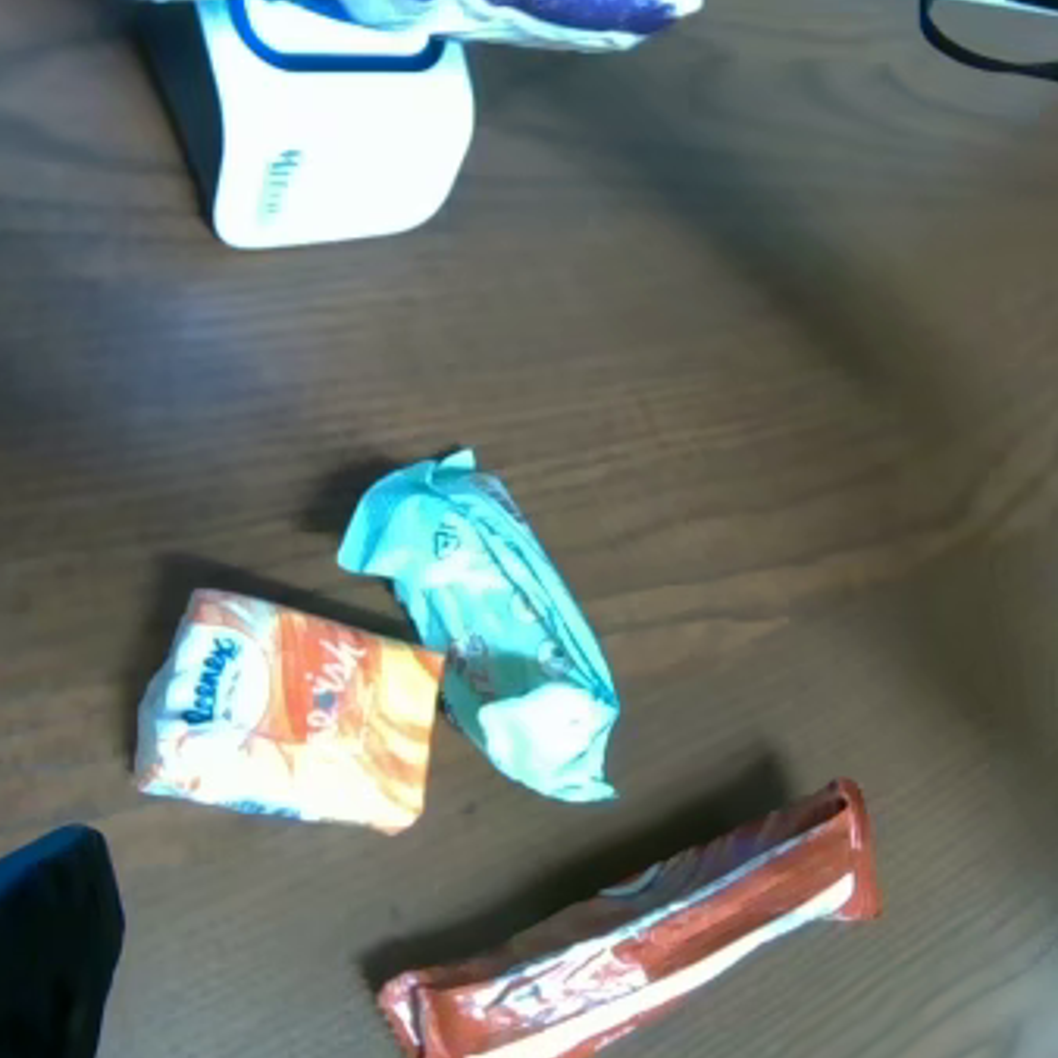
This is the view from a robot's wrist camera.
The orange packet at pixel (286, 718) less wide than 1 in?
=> no
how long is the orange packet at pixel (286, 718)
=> 2.9 in
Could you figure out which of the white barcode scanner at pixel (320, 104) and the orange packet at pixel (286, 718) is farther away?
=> the white barcode scanner
